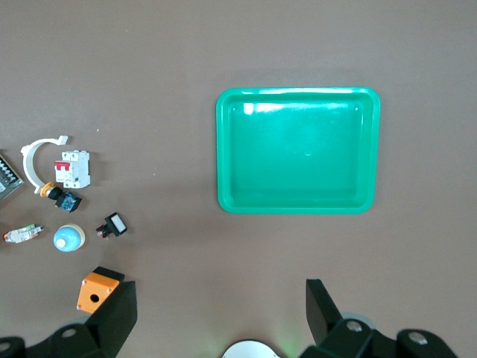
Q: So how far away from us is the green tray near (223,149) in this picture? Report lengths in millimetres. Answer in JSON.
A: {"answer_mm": 618}
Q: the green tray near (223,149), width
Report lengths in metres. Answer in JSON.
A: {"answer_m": 0.331}
